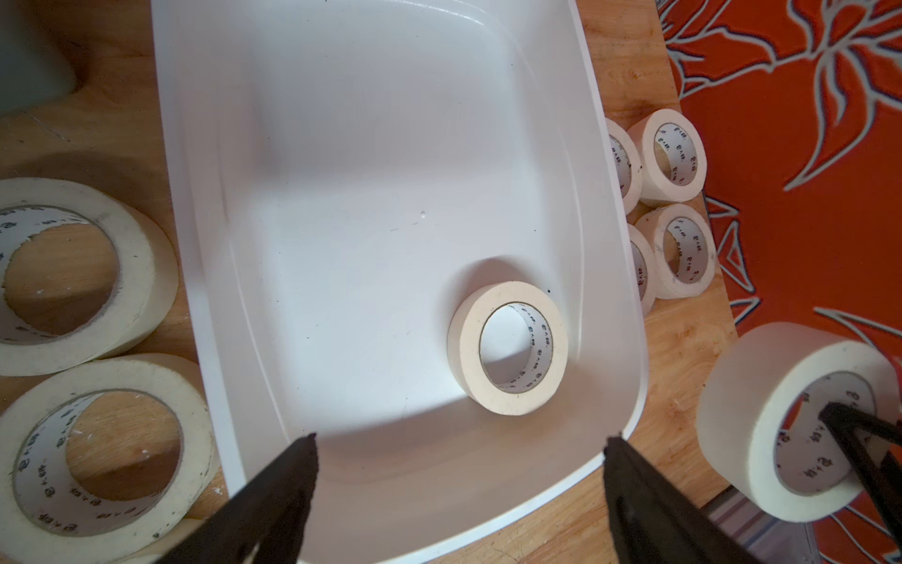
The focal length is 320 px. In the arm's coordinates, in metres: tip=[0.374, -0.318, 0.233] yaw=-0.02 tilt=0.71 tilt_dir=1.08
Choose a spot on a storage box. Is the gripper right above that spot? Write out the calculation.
Storage box: at (365, 196)
Where the gripper would land: (372, 369)
Error right in the picture ≈ -0.012 m
Error up in the picture ≈ 0.150 m
Picture right, in the arm's axes = (cos(yaw), sin(yaw)) = (cos(-0.02), sin(-0.02)) = (1.000, -0.020)
Picture up, in the arm's axes = (-sin(yaw), cos(yaw)) = (0.020, 1.000)
Move = error right × picture right + error up × picture up = -0.012 × (1.000, -0.020) + 0.150 × (0.020, 1.000) = (-0.009, 0.150) m
Goal = tip + move = (0.374, -0.318) + (-0.009, 0.150) = (0.365, -0.168) m
Length of the move = √((-0.009)² + 0.150²) = 0.150 m
Lined up (within 0.02 m)? 0.150 ≥ 0.02, so no
